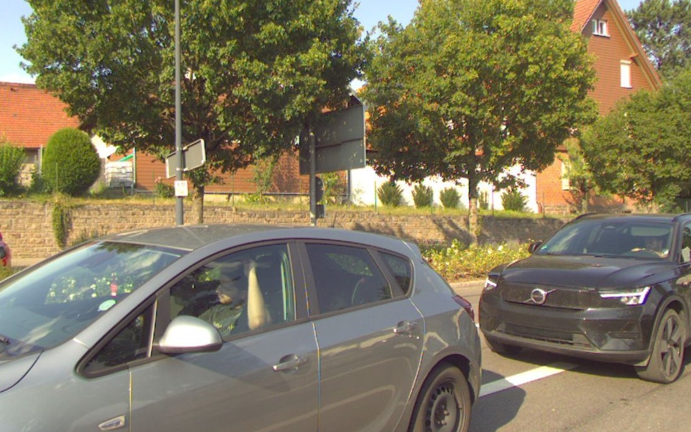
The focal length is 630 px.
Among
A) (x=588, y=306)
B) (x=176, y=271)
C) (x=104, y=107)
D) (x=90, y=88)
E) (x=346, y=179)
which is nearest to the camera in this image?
(x=176, y=271)

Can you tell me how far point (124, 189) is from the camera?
24.7 metres

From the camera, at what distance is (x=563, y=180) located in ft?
121

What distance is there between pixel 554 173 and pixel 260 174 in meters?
17.8

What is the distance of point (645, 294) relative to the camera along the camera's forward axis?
244 inches

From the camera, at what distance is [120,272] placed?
3.15m

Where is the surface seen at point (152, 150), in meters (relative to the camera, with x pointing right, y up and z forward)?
(-4.23, 1.38, 13.30)

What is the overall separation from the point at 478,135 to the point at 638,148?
9.24 meters

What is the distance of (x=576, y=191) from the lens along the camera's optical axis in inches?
1470

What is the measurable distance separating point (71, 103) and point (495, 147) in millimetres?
11537

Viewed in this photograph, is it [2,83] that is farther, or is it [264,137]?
[2,83]

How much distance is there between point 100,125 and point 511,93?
11438mm

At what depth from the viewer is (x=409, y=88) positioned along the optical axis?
1907cm

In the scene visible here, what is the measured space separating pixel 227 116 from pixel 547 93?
30.8 ft

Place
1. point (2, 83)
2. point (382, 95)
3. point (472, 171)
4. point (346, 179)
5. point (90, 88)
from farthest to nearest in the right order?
point (2, 83) > point (346, 179) > point (472, 171) > point (382, 95) > point (90, 88)

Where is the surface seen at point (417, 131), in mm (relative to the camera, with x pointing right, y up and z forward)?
(2111, 2462, 19465)

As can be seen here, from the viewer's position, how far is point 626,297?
6.22 metres

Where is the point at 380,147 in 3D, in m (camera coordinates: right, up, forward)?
(1.07, 2.10, 20.44)

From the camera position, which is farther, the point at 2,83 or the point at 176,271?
the point at 2,83

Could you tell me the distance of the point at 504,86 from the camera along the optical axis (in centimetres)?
1864

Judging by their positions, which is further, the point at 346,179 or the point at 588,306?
the point at 346,179

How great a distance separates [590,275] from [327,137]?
961 cm

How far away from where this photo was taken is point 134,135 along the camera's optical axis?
13.6 m
